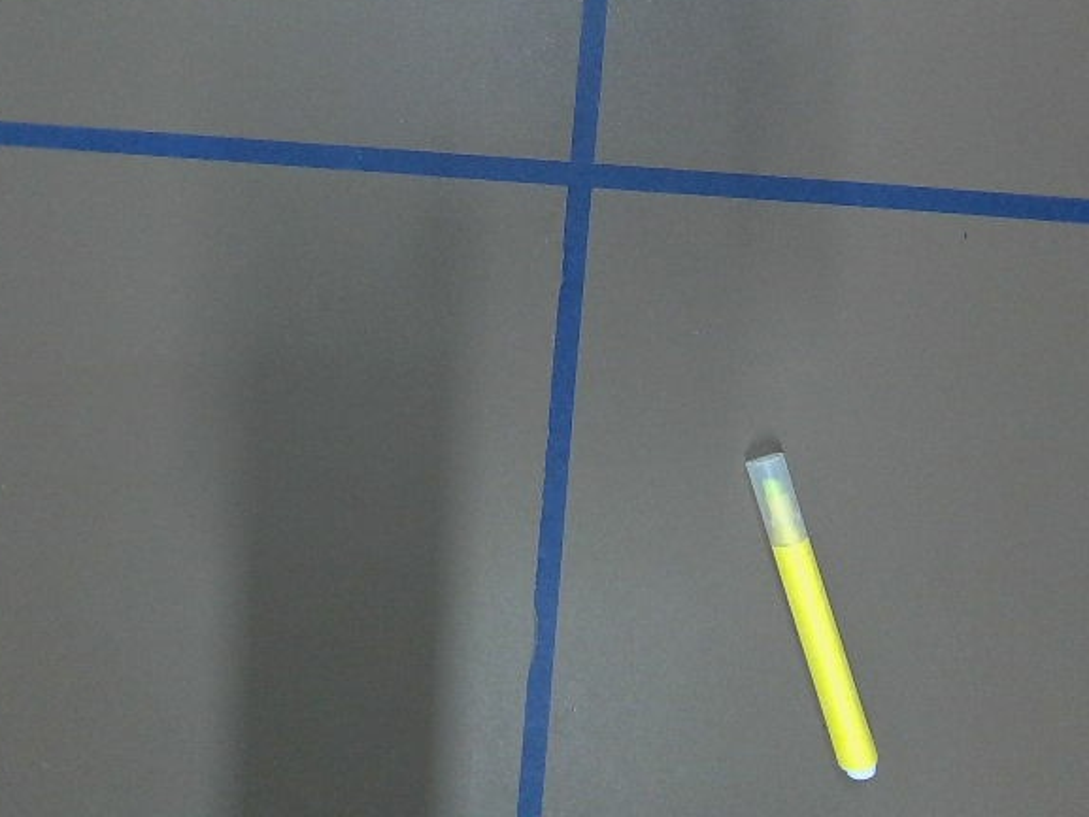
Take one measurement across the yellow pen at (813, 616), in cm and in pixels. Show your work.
Physical size ≈ 13.7 cm
Edges: (763, 457), (864, 778)
Size in the image = sqrt((864 - 763)^2 + (778 - 457)^2) = 337 px
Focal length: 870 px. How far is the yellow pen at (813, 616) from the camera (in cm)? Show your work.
Distance = focal length * physical size / size in the image = 870 * 13.7 / 337 = 35.4 cm
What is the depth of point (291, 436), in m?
0.36
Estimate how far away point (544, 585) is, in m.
0.36
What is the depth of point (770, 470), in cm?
35.5
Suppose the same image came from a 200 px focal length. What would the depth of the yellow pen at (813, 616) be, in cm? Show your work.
Distance = focal length * physical size / size in the image = 200 * 13.7 / 337 = 8.1 cm
